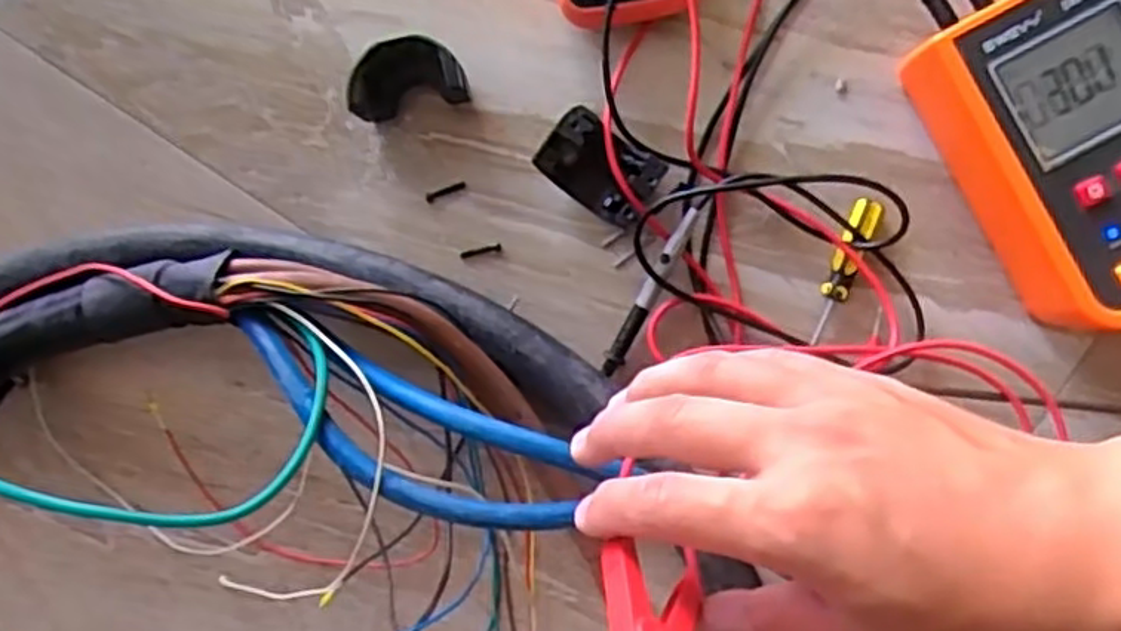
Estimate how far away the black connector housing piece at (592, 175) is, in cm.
47.2
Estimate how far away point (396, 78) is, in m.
0.458
